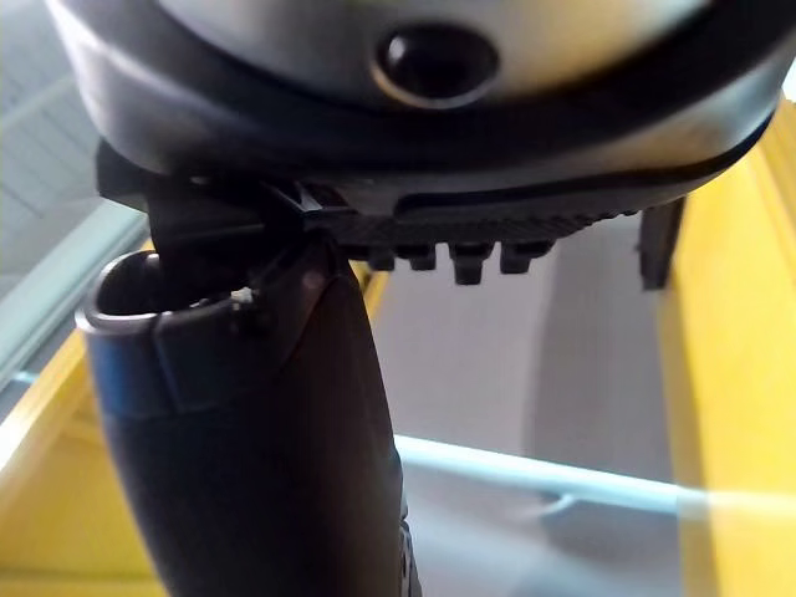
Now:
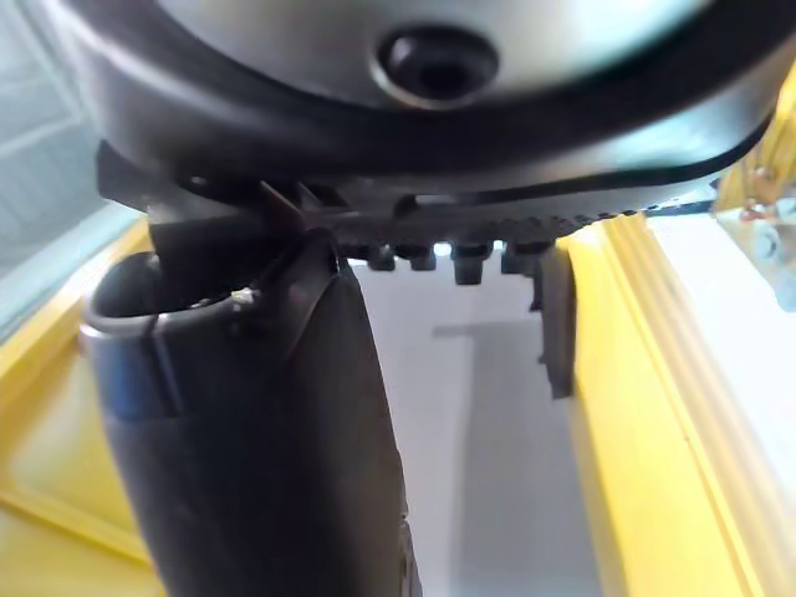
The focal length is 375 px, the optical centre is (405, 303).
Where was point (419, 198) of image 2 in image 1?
on the gripper
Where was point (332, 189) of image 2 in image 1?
on the gripper
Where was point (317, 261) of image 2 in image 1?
on the gripper
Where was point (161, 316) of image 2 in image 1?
on the gripper
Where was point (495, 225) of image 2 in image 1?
on the gripper
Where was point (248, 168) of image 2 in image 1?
on the gripper
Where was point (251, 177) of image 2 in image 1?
on the gripper
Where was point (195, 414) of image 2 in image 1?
on the gripper
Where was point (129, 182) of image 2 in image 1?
on the gripper
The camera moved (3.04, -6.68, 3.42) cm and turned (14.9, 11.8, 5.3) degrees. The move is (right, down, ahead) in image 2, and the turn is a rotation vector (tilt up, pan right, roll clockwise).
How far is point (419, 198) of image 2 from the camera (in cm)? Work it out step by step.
In image 1: it moves with the camera, so can't triangulate
Estimated depth ≈ 6.5 cm
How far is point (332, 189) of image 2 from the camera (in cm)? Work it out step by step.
In image 1: it moves with the camera, so can't triangulate
Estimated depth ≈ 6.2 cm
